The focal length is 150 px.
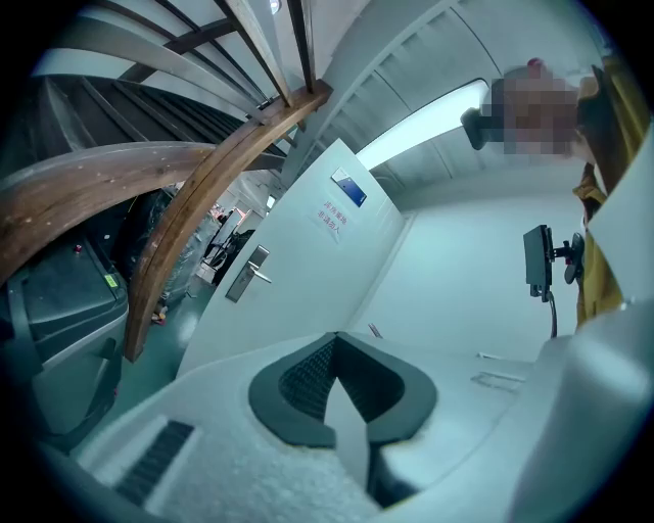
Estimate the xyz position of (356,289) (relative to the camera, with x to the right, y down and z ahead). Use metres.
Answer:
(0.196, 0.210, 1.073)

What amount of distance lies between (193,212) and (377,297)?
1.201 meters

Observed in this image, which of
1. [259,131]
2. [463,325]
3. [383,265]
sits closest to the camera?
[463,325]

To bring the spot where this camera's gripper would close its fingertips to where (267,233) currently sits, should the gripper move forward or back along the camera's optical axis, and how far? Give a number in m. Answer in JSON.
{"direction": "forward", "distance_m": 0.672}

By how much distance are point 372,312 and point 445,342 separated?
19.21 inches

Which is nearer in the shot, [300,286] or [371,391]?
[371,391]

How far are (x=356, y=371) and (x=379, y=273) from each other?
3.703 ft

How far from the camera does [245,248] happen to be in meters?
0.745

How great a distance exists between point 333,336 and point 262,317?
2.857ft

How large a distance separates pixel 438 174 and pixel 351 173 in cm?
85.5

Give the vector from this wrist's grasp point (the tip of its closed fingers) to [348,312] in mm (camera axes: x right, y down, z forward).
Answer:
(139, 323, 964)

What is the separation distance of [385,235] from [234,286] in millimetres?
1062

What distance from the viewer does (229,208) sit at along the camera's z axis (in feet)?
12.080

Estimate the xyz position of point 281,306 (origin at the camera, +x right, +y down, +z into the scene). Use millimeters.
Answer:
(-276, 277, 865)

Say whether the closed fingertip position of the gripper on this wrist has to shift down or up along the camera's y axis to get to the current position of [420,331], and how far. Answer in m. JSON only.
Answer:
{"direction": "down", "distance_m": 0.329}

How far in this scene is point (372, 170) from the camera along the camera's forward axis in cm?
150.2

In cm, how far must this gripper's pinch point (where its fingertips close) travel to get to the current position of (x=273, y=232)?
77.5

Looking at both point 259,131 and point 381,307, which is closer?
point 259,131

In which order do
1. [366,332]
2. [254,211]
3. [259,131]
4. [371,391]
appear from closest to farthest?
[371,391] → [259,131] → [366,332] → [254,211]

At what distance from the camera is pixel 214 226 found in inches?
49.85

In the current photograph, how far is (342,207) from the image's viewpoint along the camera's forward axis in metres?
0.946

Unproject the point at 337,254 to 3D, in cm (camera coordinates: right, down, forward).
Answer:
(5.9, -3.3, 97.8)

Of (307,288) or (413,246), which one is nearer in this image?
(307,288)

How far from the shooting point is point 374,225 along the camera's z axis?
1069 millimetres

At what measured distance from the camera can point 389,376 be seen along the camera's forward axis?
2.38 inches

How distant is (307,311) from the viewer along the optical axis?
0.937 m

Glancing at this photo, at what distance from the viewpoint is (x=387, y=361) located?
2.63 inches
